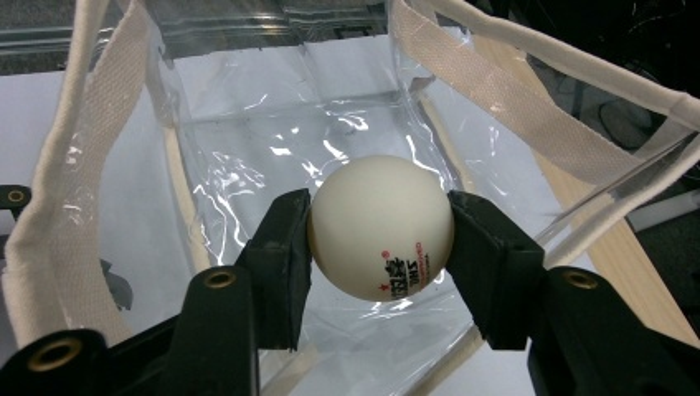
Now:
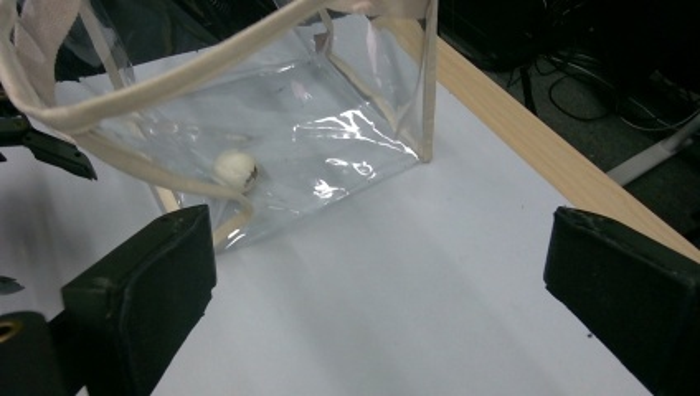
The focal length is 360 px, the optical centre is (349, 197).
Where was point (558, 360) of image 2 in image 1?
out of view
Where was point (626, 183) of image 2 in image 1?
[643, 229]
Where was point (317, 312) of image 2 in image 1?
out of view
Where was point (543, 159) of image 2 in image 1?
[621, 279]
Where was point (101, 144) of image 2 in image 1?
moved
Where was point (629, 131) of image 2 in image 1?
hidden
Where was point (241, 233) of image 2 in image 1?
hidden
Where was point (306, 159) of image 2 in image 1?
hidden
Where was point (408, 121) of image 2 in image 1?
hidden
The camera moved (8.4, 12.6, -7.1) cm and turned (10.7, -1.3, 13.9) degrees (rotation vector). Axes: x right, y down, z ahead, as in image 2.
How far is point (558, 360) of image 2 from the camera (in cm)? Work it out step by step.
Same point in image 1: out of view, so can't triangulate
Depth ~ 27.1 cm
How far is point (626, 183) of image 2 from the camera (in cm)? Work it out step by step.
Same point in image 1: (643, 229)
Lens distortion: small
Corrected for the turn = (643, 229) rotated by (-10.7, 1.3, -13.9) degrees = (669, 223)
Parallax in x = 669 - 626 = 43 px
Pixels from centre = 669 - 349 = 320 px
Depth = (focal length * move right - pixels from centre * move ahead) / parallax = (360 * 8.4 - 320 * (-7.1)) / 43 = (3024 - (-2272)) / 43 = 5296 / 43 = 123.2 cm
